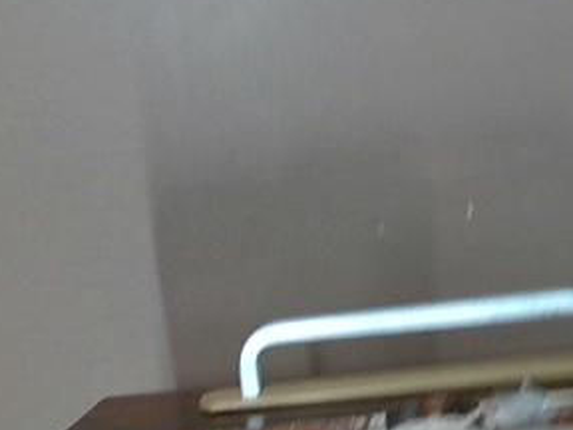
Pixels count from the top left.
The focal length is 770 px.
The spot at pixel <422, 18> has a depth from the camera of 0.46m.
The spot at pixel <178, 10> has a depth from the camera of 0.46m.
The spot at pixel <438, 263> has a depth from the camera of 0.47m.
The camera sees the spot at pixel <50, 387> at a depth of 0.50m.
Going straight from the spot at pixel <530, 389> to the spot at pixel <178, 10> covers 0.30m.
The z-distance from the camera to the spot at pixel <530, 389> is 0.30m.
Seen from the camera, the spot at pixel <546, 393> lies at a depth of 0.30m.
